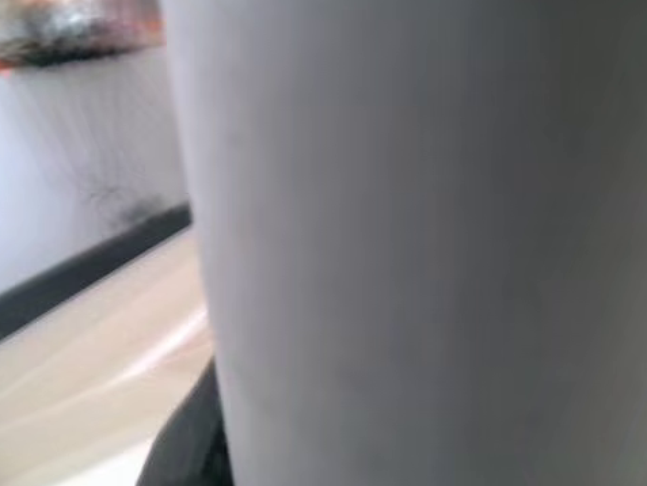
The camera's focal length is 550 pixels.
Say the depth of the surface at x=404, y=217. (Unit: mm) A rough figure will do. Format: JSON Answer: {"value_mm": 44}
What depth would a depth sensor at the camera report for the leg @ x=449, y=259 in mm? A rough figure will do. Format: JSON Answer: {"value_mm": 45}
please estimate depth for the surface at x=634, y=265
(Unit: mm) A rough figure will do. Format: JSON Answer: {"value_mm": 46}
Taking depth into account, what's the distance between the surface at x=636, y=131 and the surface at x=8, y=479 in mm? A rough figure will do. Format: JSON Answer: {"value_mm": 320}
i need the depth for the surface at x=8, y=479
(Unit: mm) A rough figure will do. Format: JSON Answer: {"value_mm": 275}
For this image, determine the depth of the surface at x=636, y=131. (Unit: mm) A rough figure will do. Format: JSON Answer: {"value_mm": 42}
